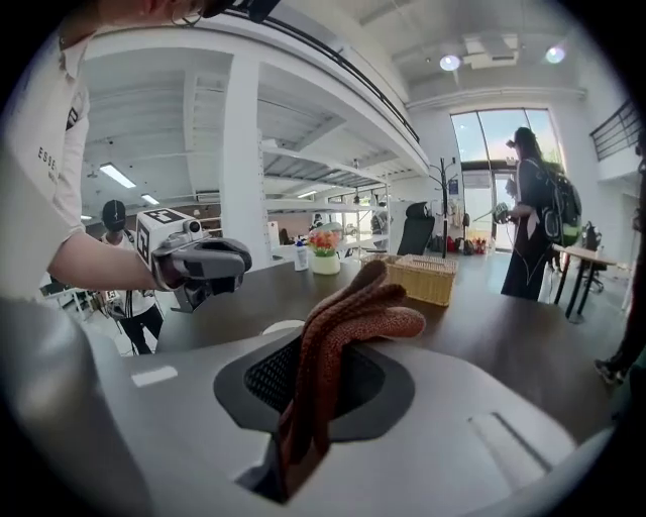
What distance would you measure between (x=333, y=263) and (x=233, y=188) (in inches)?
28.46

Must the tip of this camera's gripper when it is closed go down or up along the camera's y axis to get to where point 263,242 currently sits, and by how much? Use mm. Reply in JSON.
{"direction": "up", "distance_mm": 126}

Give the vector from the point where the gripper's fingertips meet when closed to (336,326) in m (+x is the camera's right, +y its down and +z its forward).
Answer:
(0.015, -0.013, -0.028)

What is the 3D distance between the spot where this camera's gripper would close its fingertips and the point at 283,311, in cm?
33.1

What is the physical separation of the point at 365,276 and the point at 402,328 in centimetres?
3.9

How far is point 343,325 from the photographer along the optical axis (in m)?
0.08

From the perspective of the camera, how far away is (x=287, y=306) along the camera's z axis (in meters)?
0.43

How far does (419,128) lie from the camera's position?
368.8 centimetres

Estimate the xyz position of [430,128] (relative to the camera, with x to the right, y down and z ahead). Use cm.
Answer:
(354.1, -406.9, 346.2)

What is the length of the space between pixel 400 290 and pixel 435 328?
314 millimetres

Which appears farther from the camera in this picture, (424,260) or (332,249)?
(332,249)

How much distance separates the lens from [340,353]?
79mm

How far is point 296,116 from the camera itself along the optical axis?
6.177 ft

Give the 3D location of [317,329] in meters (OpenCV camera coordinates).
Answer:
(-0.002, 0.042, 0.079)

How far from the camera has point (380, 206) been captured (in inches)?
85.38

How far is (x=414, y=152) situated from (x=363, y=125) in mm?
2105

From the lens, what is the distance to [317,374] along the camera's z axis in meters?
0.08

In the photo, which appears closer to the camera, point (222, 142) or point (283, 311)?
point (283, 311)

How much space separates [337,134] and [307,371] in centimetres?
340.3

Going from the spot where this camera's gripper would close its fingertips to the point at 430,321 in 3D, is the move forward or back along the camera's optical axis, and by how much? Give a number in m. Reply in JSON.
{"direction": "forward", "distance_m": 0.192}

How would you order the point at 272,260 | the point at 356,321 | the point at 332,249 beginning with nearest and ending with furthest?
1. the point at 356,321
2. the point at 332,249
3. the point at 272,260

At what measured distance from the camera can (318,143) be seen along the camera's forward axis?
246.0 cm

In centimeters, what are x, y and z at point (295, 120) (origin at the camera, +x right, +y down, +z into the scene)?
(-42.3, -216.1, 198.6)

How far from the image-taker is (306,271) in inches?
29.49

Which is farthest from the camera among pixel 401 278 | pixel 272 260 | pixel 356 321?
pixel 272 260

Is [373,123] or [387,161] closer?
[373,123]

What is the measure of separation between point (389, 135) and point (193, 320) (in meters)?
3.19
